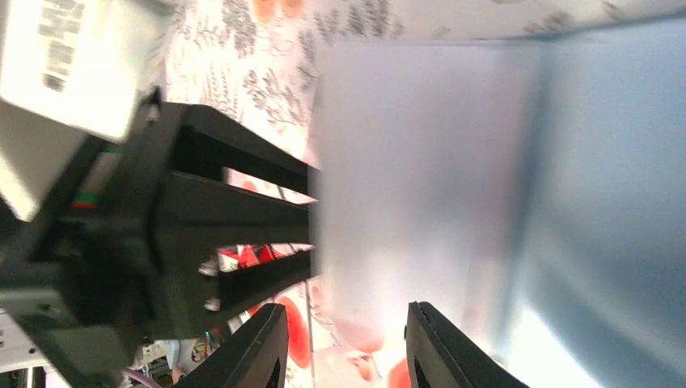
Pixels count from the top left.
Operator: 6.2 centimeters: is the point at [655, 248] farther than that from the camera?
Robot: Yes.
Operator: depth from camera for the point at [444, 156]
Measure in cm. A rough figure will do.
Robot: The range from the camera to the point at [444, 156] is 12 centimeters.
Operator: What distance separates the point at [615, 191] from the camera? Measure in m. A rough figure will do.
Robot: From the viewpoint of this photo, the point at [615, 191] is 0.09 meters away.
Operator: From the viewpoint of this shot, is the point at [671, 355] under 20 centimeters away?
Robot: Yes.
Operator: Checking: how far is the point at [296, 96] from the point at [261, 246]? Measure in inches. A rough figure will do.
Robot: The straight-line distance between the point at [296, 96] and the point at [261, 246] is 5 inches.
